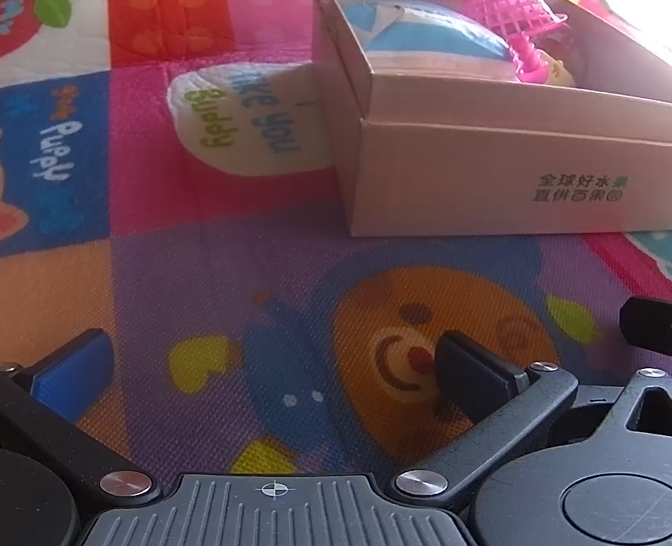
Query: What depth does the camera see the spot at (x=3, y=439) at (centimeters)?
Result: ~7.3 centimeters
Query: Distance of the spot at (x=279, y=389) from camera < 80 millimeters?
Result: no
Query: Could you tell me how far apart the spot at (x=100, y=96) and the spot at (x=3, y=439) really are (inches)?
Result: ~10.4 inches
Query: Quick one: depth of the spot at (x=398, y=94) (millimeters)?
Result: ~155 millimeters
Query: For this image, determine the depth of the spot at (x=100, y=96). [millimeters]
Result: ~276 millimeters
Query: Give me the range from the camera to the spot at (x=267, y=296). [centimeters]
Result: ~17.2 centimeters
